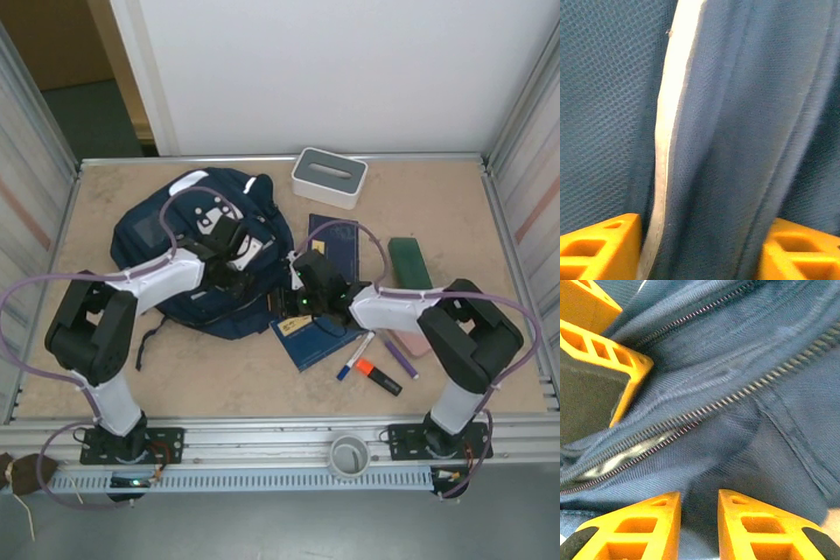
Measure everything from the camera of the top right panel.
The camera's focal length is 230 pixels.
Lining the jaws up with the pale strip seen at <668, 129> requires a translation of 0.7 cm to the left and 4.1 cm up.
